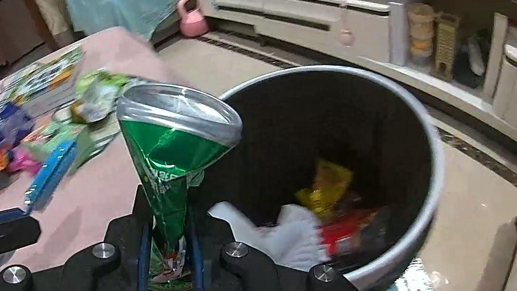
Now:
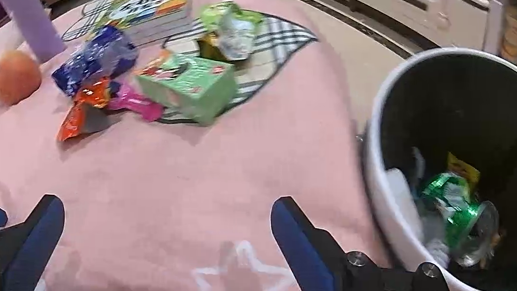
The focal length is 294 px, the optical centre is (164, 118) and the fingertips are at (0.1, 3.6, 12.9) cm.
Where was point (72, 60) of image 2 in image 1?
out of view
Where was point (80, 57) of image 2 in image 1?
out of view
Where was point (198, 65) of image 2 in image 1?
[64, 129]
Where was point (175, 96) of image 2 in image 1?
[47, 155]
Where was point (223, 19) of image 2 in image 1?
[90, 88]
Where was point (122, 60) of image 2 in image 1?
[20, 130]
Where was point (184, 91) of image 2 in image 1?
[53, 151]
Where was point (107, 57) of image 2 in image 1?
[7, 130]
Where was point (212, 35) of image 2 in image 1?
[77, 103]
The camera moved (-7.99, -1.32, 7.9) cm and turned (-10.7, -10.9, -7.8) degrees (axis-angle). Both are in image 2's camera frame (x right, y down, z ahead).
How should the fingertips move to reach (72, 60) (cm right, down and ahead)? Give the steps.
Match in image 1: out of view, so can't triangulate
Depth ~ 34.0 cm
Right of the camera ~ -11.3 cm
Down from the camera ~ -7.0 cm
Offset = (right, down, depth) - fingertips = (-11.3, -7.0, 34.0) - (0.1, 3.6, 12.9) = (-11.4, -10.6, 21.1) cm
Is that point where the fingertips would close? no
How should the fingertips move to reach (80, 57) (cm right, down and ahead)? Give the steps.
Match in image 1: out of view, so can't triangulate
Depth ~ 33.3 cm
Right of the camera ~ -10.0 cm
Down from the camera ~ -7.1 cm
Offset = (right, down, depth) - fingertips = (-10.0, -7.1, 33.3) - (0.1, 3.6, 12.9) = (-10.1, -10.7, 20.4) cm
Is that point where the fingertips would close? no
